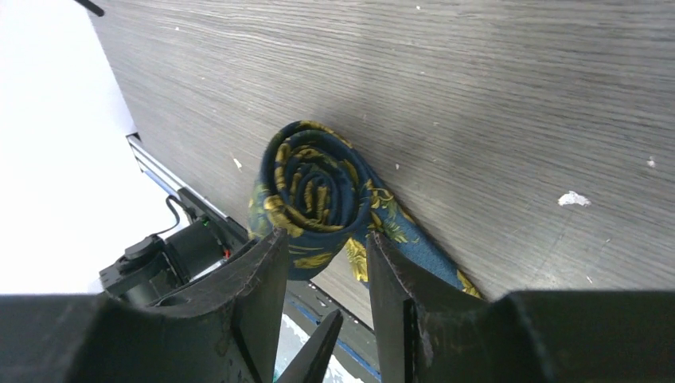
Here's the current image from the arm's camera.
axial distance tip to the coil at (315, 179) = 48 millimetres
